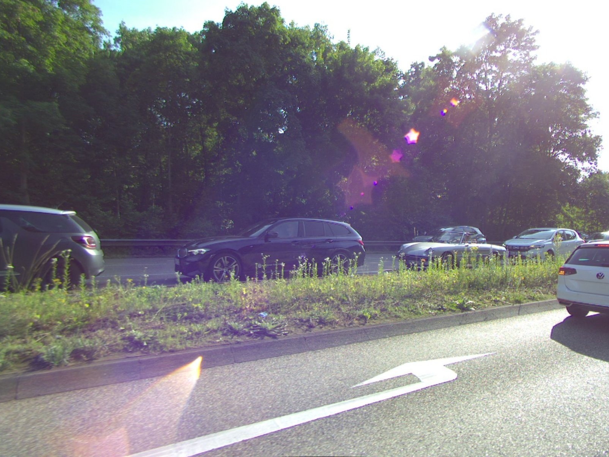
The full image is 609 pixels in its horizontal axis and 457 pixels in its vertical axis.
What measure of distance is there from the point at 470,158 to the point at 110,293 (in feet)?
102

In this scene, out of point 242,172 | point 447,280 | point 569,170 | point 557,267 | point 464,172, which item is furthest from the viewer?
point 569,170

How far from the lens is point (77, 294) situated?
500cm

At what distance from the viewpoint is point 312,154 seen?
24.2 meters

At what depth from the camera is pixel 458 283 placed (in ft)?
26.4

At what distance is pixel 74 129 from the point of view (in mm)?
23872

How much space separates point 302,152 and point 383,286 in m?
15.8

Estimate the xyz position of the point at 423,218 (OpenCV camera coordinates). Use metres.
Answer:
(9.57, -0.81, 29.51)

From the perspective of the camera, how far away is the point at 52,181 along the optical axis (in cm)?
2067

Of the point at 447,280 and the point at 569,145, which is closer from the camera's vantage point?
the point at 447,280

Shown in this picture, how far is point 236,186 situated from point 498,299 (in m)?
17.9

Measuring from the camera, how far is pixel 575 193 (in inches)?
1498

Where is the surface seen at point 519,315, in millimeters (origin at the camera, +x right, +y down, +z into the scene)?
(3989, 1549, 6729)

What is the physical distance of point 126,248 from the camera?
1709 cm

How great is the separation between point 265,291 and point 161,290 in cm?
161

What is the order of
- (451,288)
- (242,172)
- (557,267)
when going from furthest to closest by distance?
(242,172), (451,288), (557,267)

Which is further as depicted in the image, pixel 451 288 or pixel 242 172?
pixel 242 172

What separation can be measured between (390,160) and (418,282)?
2004 cm

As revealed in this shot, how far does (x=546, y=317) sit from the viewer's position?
6443 mm

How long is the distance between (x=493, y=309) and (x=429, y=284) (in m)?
1.33

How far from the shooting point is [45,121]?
16738 mm

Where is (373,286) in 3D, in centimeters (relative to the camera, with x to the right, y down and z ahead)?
(132, 107, 711)

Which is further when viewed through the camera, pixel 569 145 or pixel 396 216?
pixel 569 145
